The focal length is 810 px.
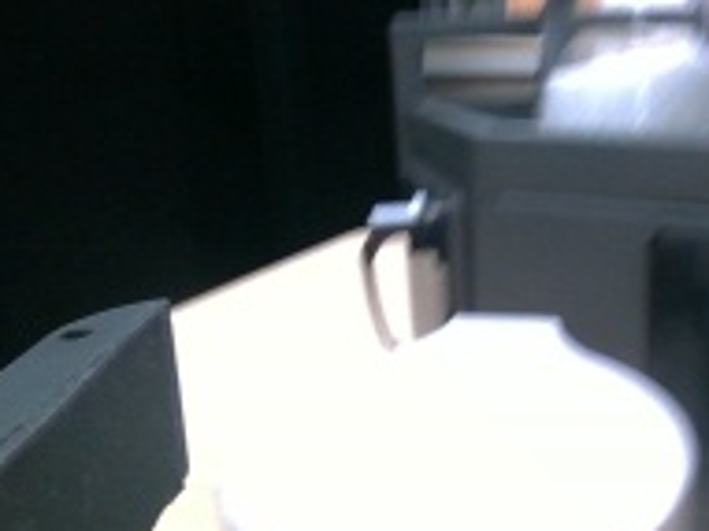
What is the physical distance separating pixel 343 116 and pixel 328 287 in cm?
122.0

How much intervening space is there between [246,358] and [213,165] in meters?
1.48

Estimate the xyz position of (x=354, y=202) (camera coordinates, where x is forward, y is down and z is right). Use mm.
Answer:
(1733, -133, 6)

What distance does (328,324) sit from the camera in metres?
0.45

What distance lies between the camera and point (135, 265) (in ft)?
5.63

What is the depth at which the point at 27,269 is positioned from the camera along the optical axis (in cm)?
151.0

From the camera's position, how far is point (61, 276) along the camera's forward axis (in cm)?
156.9

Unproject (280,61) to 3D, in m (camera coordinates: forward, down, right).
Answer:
(1.711, -0.420, -0.145)

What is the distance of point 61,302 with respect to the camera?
1.57 m

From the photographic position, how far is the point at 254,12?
1.71 metres

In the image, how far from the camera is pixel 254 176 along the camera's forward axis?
182.1 centimetres

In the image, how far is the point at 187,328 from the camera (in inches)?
18.49

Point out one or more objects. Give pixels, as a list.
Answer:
- cylinder (462,521)
